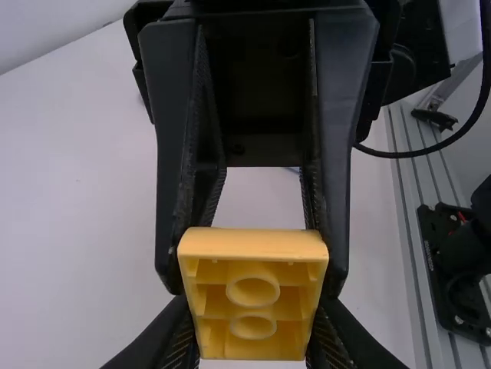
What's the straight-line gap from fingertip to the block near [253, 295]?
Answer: 2.0 centimeters.
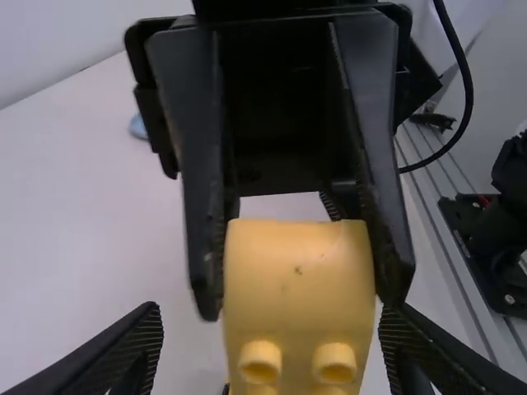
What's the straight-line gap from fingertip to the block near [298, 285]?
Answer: 3.5 centimeters.
